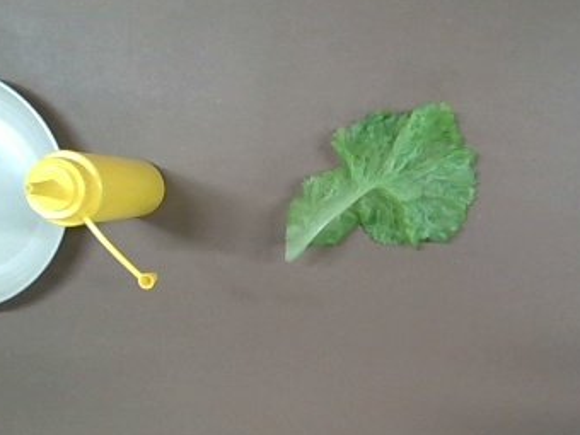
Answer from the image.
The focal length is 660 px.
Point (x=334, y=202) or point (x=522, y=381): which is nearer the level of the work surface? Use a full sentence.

Of point (x=334, y=202) and point (x=522, y=381), point (x=522, y=381) is lower.

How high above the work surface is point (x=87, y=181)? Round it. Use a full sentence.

Measured up from the work surface, point (x=87, y=181) is at 6 inches.

